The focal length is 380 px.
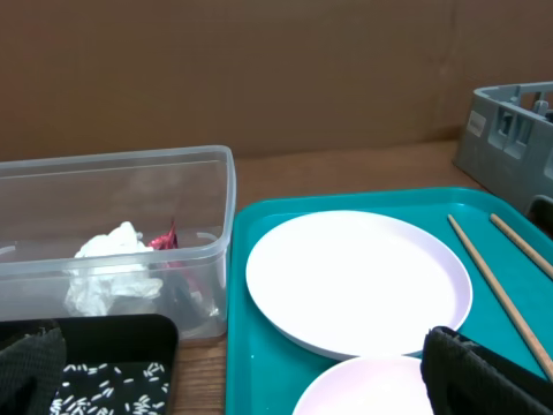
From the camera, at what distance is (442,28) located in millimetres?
550

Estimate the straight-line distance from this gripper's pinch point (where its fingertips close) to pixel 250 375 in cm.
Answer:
19.4

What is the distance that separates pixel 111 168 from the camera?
390 mm

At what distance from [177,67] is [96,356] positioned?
423mm

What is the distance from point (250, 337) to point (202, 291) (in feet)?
0.212

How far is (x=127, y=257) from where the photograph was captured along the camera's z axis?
0.236 meters

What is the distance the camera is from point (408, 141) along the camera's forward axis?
63.6cm

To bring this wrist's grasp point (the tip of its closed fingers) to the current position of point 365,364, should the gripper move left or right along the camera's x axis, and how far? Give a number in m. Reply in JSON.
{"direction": "right", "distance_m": 0.061}

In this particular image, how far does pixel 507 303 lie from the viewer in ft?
1.038

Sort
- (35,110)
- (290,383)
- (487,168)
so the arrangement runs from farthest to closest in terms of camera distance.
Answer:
1. (35,110)
2. (487,168)
3. (290,383)

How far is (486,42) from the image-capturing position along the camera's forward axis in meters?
0.567

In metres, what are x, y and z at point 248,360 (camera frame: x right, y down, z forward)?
(-0.021, 0.114, 0.278)

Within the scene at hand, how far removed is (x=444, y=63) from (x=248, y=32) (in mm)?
295

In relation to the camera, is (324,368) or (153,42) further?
(153,42)

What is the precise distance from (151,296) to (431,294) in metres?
0.229

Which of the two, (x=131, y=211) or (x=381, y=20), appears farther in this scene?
(x=381, y=20)

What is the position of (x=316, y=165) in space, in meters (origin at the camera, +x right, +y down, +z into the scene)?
(0.060, -0.064, 0.580)

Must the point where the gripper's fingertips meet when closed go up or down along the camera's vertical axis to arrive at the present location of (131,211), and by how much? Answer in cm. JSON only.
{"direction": "up", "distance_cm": 2.9}

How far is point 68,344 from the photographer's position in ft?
0.869

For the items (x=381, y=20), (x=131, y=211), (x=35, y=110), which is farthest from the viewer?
(x=35, y=110)

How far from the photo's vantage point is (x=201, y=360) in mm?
282

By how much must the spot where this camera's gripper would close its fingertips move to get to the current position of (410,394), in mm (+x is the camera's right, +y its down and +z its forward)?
(86, 74, 126)

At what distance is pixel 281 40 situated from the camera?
0.537 meters

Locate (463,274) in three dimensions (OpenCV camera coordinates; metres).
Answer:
(0.155, 0.056, 0.324)

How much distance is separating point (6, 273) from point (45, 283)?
0.024 m

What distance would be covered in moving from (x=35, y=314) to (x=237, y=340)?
0.151 metres

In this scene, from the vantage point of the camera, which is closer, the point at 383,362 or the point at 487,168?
the point at 383,362
